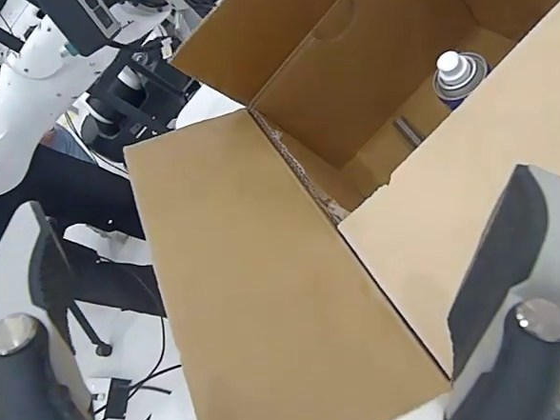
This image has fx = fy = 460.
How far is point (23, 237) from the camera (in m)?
0.102
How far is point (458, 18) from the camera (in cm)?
48.1
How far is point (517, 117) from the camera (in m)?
0.255
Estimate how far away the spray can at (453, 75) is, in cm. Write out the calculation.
Real span ≈ 4.4 cm
Opposite edges: (436, 93), (476, 53)
Apparent span = √((476 - 436)² + (93 - 53)²) = 57 px
Distance = focal length · real span / apparent span = 460 · 4.4 / 57 = 35.5 cm
